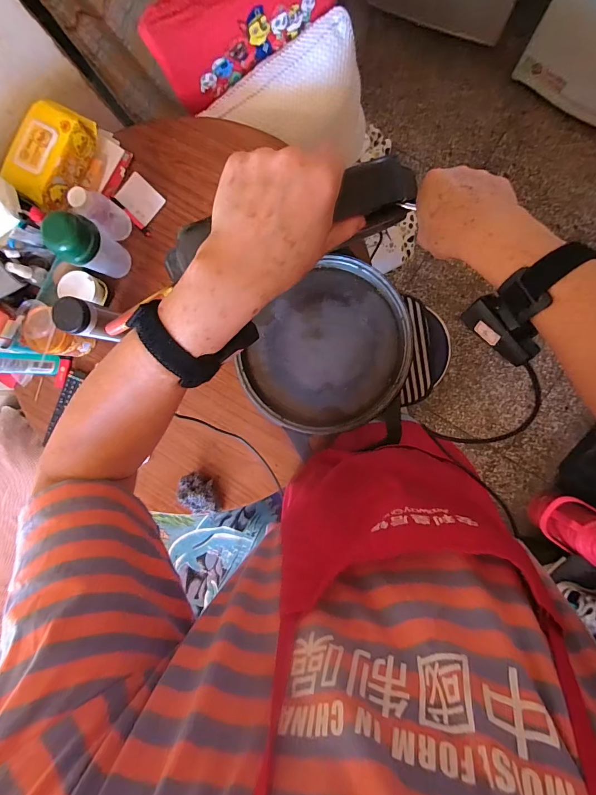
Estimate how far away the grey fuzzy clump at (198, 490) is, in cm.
75.3
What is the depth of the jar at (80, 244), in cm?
69.6
